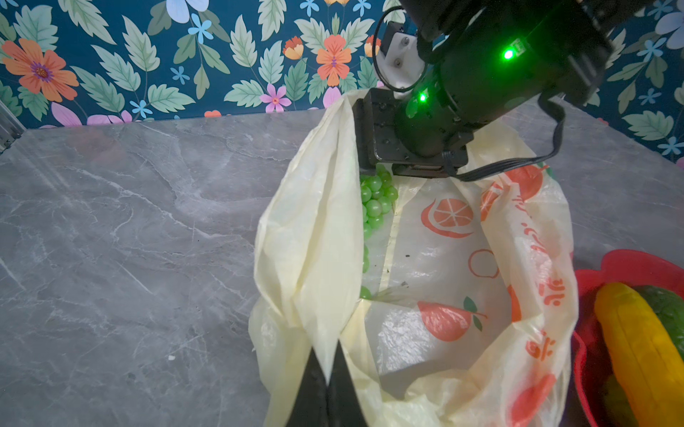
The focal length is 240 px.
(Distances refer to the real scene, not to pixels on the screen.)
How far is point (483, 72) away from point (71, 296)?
39.0 cm

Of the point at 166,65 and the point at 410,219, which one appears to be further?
the point at 166,65

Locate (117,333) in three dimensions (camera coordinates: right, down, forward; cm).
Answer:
(-19.5, 10.1, 21.9)

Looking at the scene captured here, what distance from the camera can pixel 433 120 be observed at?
18.0 cm

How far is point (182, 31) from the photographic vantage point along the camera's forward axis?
398mm

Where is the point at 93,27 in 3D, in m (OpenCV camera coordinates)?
(-0.367, -0.275, 0.372)

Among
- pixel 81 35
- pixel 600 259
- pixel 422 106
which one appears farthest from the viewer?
pixel 81 35

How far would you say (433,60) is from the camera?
6.26 inches

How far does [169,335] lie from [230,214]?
0.456 ft

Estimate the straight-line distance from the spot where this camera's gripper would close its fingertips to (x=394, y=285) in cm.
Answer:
17.7

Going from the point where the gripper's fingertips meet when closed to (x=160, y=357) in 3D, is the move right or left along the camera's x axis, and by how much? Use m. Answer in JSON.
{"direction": "left", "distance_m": 0.146}

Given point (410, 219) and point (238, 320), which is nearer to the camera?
point (238, 320)

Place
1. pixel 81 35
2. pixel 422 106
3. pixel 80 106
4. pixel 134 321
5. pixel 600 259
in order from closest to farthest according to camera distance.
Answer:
pixel 422 106
pixel 134 321
pixel 600 259
pixel 81 35
pixel 80 106

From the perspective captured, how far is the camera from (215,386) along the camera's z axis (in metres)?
0.20

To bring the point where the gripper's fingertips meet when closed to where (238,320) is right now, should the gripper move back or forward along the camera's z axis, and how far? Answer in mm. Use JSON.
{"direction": "forward", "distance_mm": 136}

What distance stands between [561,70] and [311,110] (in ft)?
1.41

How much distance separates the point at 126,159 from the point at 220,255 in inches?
9.77

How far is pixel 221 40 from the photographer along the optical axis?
41.7 cm

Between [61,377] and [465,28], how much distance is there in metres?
0.38

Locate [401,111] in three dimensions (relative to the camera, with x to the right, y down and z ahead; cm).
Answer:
(6.1, -8.2, 20.2)

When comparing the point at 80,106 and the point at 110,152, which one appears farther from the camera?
the point at 80,106

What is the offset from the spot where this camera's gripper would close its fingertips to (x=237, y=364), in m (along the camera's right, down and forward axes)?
(-0.079, 0.070, 0.114)

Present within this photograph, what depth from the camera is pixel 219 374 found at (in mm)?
203

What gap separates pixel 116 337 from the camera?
0.22 meters

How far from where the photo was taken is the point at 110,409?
186 millimetres

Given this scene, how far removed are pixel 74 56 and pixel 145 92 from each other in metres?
0.10

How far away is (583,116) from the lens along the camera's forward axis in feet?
1.70
